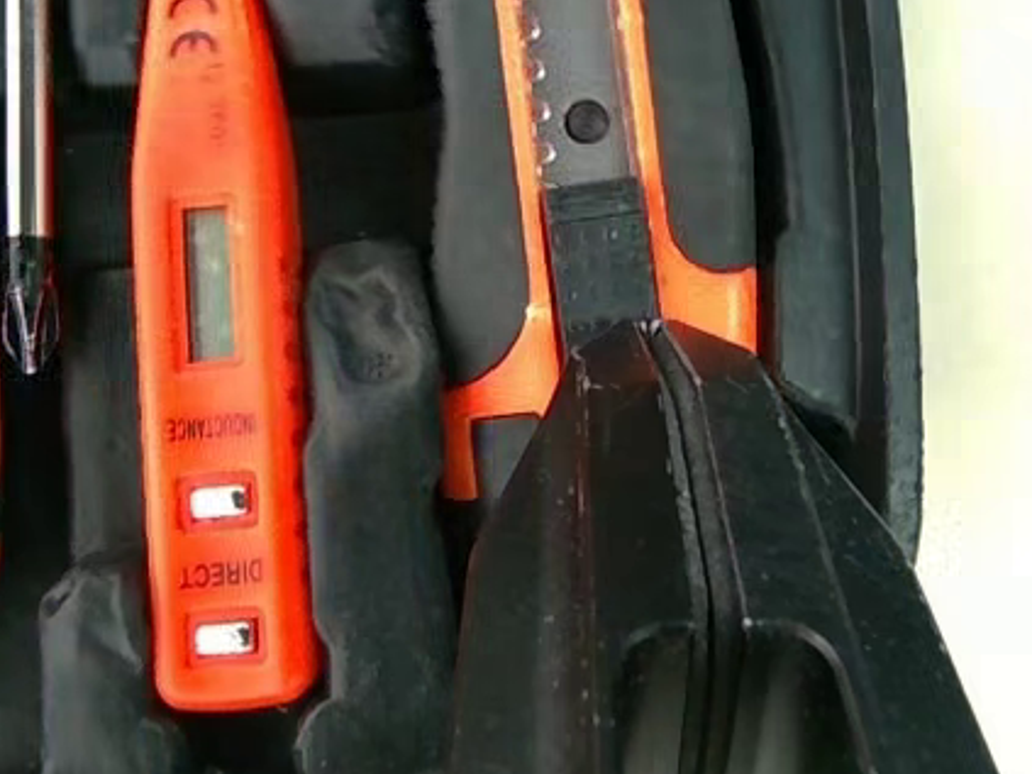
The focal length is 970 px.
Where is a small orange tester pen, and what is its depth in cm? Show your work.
Position in the image: (215, 216)
Edges: (133, 218), (296, 210)
Span in pixels = sqrt((296 - 133)**2 + (218 - 210)**2) = 163 px
True span ~ 1.7 cm
Distance = focal length * true span / span in pixels = 970 * 1.7 / 163 = 10.1 cm
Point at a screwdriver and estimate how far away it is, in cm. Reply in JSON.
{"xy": [30, 316], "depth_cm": 10.5}
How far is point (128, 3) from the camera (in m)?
0.110
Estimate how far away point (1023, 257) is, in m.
0.136
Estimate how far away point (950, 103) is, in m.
0.137
